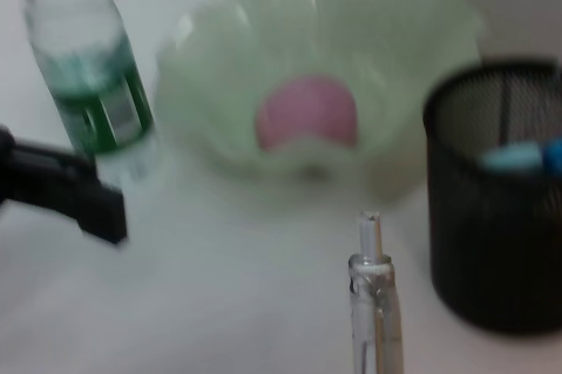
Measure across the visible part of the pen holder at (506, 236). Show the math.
Actual size ≈ 13.0 cm
Opposite edges: (496, 58), (496, 332)
Size in pixels = 332 - 58 = 274 px
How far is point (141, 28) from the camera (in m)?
0.655
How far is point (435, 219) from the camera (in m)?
0.340
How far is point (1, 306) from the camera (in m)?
0.426
